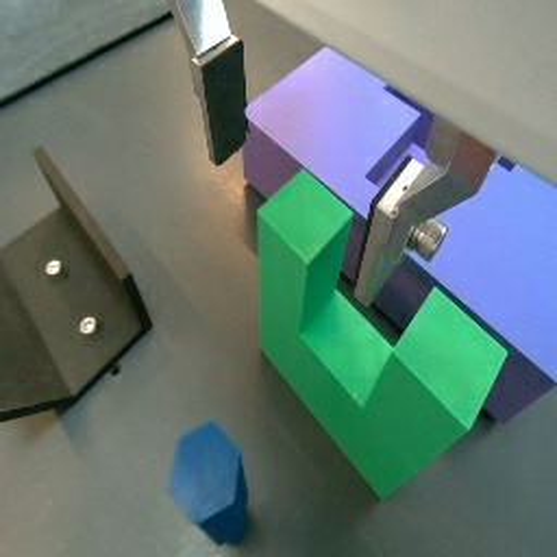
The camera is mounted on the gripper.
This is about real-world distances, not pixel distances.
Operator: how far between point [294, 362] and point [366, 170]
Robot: It comes to 10.8 cm.
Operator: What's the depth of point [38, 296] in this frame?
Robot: Depth: 23.6 cm.
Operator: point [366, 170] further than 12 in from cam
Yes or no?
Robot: No
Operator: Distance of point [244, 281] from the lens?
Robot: Roughly 25.1 cm from the viewpoint.
